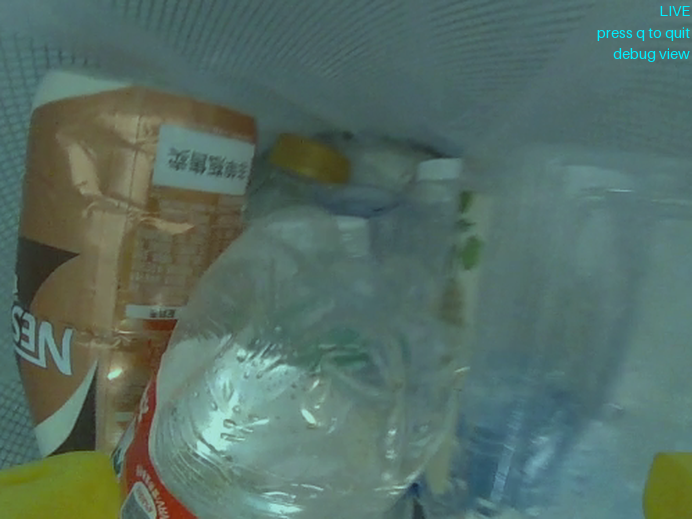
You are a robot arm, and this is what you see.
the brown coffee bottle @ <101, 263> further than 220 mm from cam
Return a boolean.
false

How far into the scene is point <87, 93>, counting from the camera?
128 mm

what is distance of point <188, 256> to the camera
140 mm

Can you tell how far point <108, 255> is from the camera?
131 mm

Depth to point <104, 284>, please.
132 mm

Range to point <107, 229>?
131 mm

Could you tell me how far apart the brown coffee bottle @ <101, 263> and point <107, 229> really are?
8 mm

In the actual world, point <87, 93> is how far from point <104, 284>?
44 mm

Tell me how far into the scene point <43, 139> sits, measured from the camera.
133 mm

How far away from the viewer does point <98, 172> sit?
129 mm

